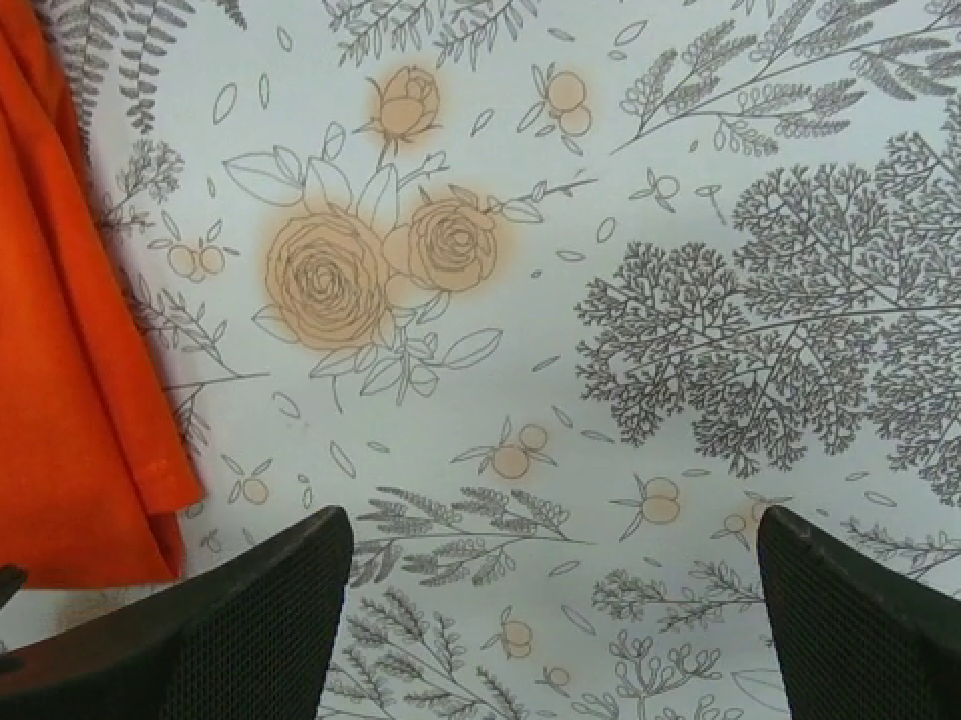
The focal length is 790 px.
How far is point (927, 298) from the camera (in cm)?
20.8
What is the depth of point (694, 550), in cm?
24.0
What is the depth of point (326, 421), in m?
0.251
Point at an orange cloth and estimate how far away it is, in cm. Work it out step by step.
Location: (51, 463)
Endpoints: (58, 63), (58, 586)
Apparent span = 586 − 63 = 523 px
Physical span ≈ 16.7 cm
Distance = focal length × physical span ÷ apparent span = 790 × 16.7 ÷ 523 = 25.2 cm
